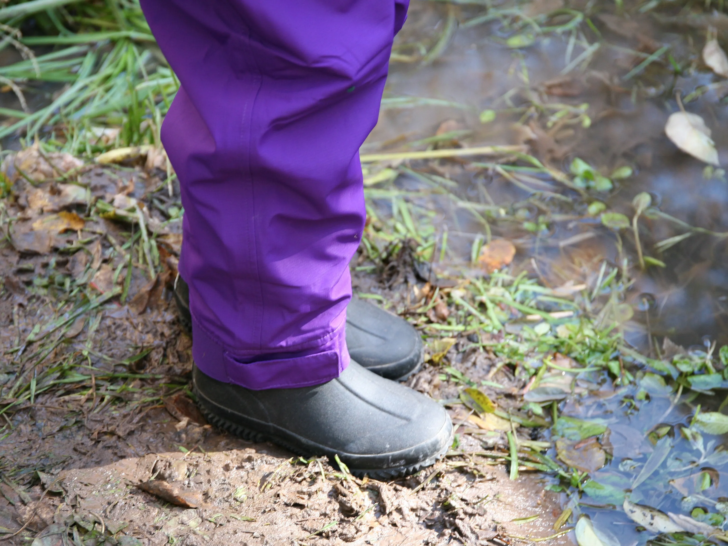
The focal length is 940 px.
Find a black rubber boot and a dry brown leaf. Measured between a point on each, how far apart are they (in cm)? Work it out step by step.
Black rubber boot: pixel (336, 420), depth: about 73.6 cm
Dry brown leaf: pixel (172, 493), depth: about 68.3 cm
Difference in the image plane: about 12.6 cm
Depth difference = 73.6 - 68.3 = 5.3 cm
Total distance = sqrt(difference in the image plane^2 + depth difference^2) = sqrt(12.6^2 + 5.3^2) = 13.7 cm
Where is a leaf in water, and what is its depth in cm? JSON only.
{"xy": [651, 518], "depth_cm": 72.9}
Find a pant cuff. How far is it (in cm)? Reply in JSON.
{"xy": [272, 365], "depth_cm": 70.4}
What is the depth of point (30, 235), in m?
0.91
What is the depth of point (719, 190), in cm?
103.1
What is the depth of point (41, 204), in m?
0.94
